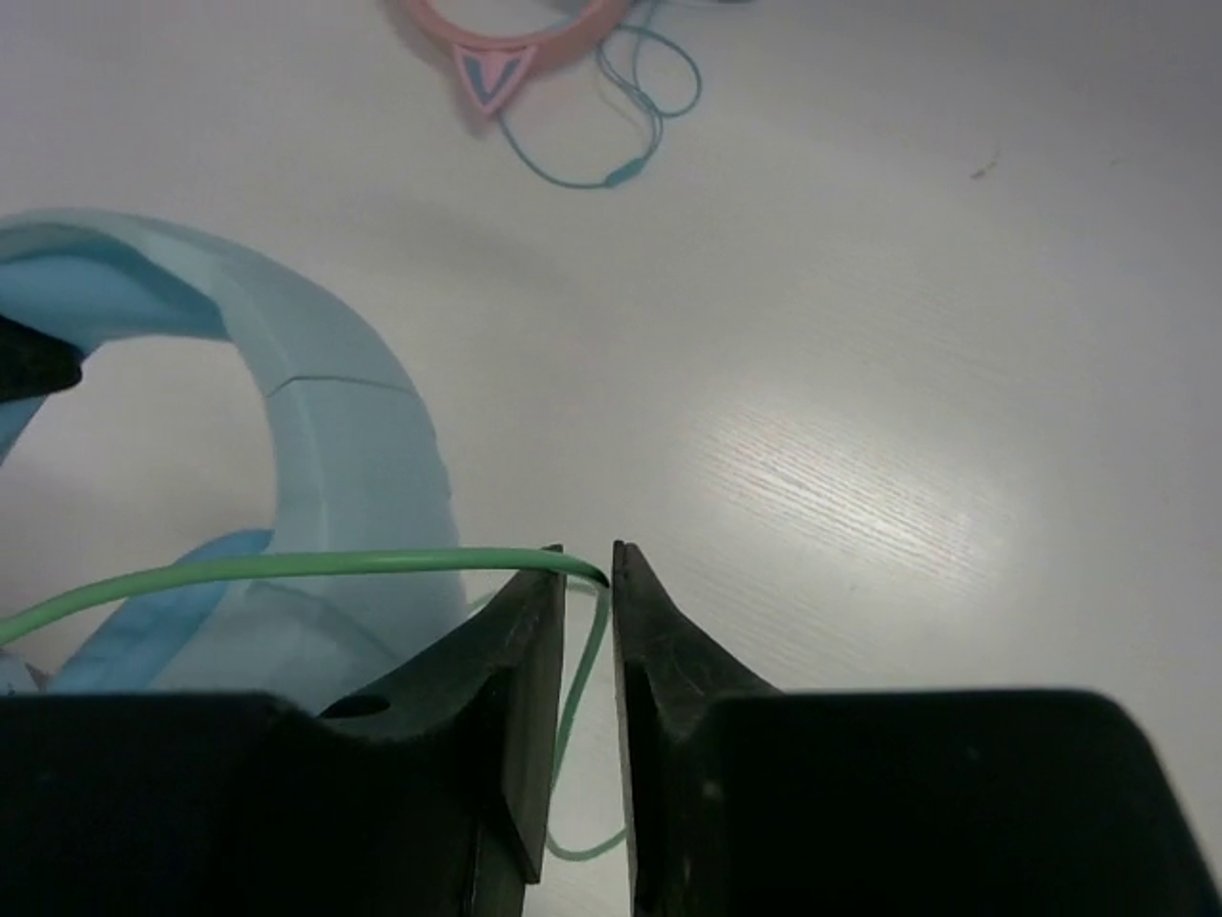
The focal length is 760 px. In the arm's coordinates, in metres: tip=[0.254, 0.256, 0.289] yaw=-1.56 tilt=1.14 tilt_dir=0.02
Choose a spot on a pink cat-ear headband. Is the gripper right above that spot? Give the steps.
Pink cat-ear headband: pixel (493, 65)
Going straight down, the gripper lands at: (619, 630)
Gap right in the picture ≈ -0.069 m
Gap up in the picture ≈ 0.326 m
Picture right, in the arm's axes = (cos(yaw), sin(yaw)) = (cos(-1.56), sin(-1.56)) = (0.011, -1.000)
Picture up, in the arm's axes = (-sin(yaw), cos(yaw)) = (1.000, 0.011)
Move = gap right × picture right + gap up × picture up = -0.069 × (0.011, -1.000) + 0.326 × (1.000, 0.011) = (0.325, 0.073) m
New position = tip + move = (0.254, 0.256) + (0.325, 0.073) = (0.579, 0.329) m
Length of the move = √(0.325² + 0.073²) = 0.333 m
Lined up (within 0.02 m)? 0.333 ≥ 0.02, so no
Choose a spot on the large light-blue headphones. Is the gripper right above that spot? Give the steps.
Large light-blue headphones: pixel (90, 277)
Going straight down, the gripper lands at: (619, 630)
Gap right in the picture ≈ -0.115 m
Gap up in the picture ≈ 0.067 m
Picture right, in the arm's axes = (cos(yaw), sin(yaw)) = (cos(-1.56), sin(-1.56)) = (0.011, -1.000)
Picture up, in the arm's axes = (-sin(yaw), cos(yaw)) = (1.000, 0.011)
Move = gap right × picture right + gap up × picture up = -0.115 × (0.011, -1.000) + 0.067 × (1.000, 0.011) = (0.066, 0.116) m
New position = tip + move = (0.254, 0.256) + (0.066, 0.116) = (0.320, 0.372) m
Length of the move = √(0.066² + 0.116²) = 0.133 m
Lined up (within 0.02 m)? 0.133 ≥ 0.02, so no
